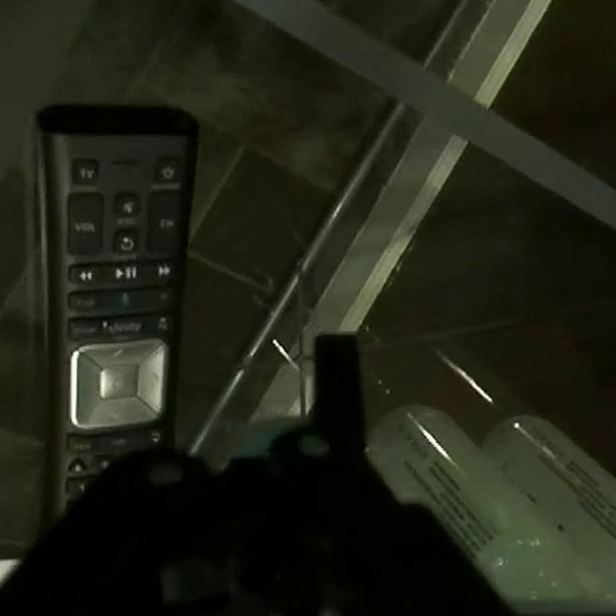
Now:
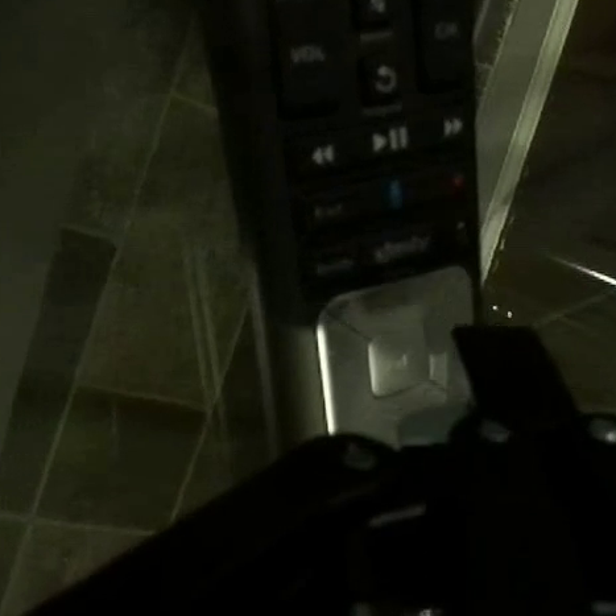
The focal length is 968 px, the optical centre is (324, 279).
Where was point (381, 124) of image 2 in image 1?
[122, 264]
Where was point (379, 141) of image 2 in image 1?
[119, 273]
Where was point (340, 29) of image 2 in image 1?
[105, 217]
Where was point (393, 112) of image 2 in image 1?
[130, 259]
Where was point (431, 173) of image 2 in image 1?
[147, 292]
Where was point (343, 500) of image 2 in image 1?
on the gripper
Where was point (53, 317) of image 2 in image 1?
out of view
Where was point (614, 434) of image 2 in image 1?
on the gripper
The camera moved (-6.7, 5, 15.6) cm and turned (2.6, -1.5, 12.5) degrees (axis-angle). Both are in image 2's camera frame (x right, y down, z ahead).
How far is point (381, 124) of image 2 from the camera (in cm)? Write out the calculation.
In image 1: (122, 264)
Lens distortion: small
Corrected for the turn = (122, 264) rotated by (-2.6, 1.5, -12.5) degrees = (154, 349)
Shift in x = 154 - 381 = -227 px
Pixels from centre = 154 - 324 = -170 px
Depth = (focal length × move right - pixels from centre × move ahead) / shift = (968 × (-6.7) - (-170) × 15.6) / (-227) = (-6485.6 - (-2652)) / (-227) = -3833.6 / (-227) = 16.9 cm
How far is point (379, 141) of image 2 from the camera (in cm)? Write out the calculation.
In image 1: (119, 273)
Lens distortion: small
Corrected for the turn = (119, 273) rotated by (-2.6, 1.5, -12.5) degrees = (153, 358)
Shift in x = 153 - 379 = -226 px
Pixels from centre = 153 - 324 = -171 px
Depth = (focal length × move right - pixels from centre × move ahead) / shift = (968 × (-6.7) - (-171) × 15.6) / (-226) = (-6485.6 - (-2667.6)) / (-226) = -3818 / (-226) = 16.9 cm
